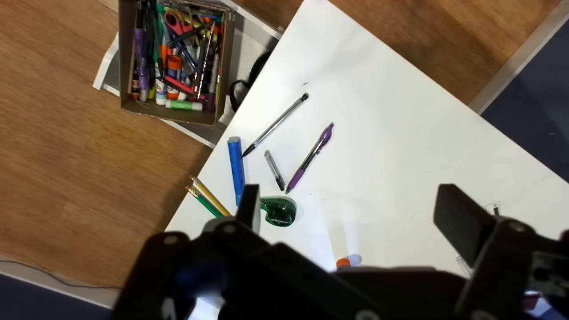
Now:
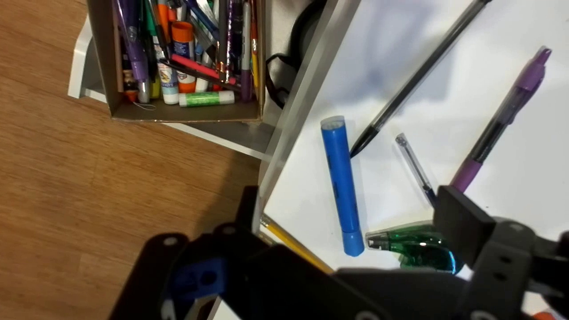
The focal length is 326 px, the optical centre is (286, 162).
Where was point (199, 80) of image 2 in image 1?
[181, 93]
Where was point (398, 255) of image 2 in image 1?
[264, 211]
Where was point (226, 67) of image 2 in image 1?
[198, 89]
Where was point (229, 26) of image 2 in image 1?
[204, 65]
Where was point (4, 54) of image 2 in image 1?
[33, 31]
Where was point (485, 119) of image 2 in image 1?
[307, 149]
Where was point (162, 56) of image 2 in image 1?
[159, 75]
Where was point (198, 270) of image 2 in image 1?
on the gripper
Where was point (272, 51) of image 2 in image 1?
[237, 78]
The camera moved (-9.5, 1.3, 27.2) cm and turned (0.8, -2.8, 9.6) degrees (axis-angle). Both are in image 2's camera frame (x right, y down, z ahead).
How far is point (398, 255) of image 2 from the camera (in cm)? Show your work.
Match in image 1: (264, 211)
Lens distortion: small
Without the rotation = (264, 211) rotated by (-0.8, 2.8, -9.6) degrees = (289, 217)
Parallax in x = 289 − 398 = -109 px
Pixels from centre = 289 − 286 = 3 px
Depth = (focal length × move right − pixels from centre × move ahead) ÷ parallax = (326 × (-9.5) − 3 × 27.2) ÷ (-109) = (-3097 − 81.6) ÷ (-109) = -3178.6 ÷ (-109) = 29.2 cm
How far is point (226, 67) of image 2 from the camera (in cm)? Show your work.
Match in image 1: (198, 89)
Lens distortion: small
Without the rotation = (198, 89) rotated by (-0.8, 2.8, -9.6) degrees = (205, 109)
Parallax in y = 109 − 67 = 42 px
Pixels from centre = 109 − 162 = -53 px
Depth = (focal length × move down − pixels from centre × move ahead) ÷ parallax = (326 × 1.3 − (-53) × 27.2) ÷ 42 = (423.8 − (-1441.6)) ÷ 42 = 1865.4 ÷ 42 = 44.4 cm
